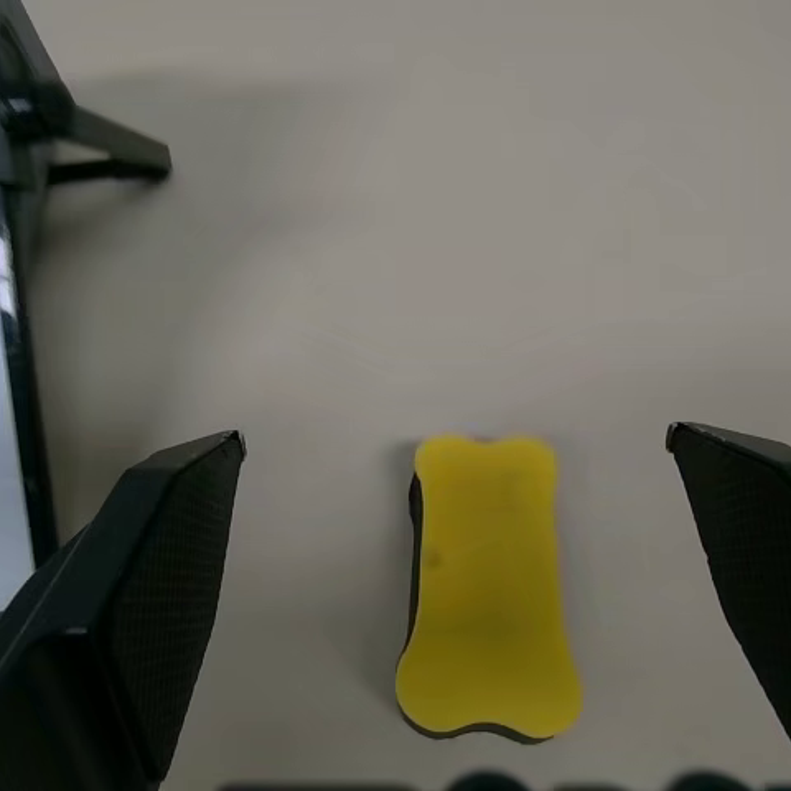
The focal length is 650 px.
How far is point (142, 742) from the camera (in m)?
0.07
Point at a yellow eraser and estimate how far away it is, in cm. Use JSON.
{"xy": [488, 585], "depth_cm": 15.4}
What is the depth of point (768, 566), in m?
0.08
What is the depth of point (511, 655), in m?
0.15
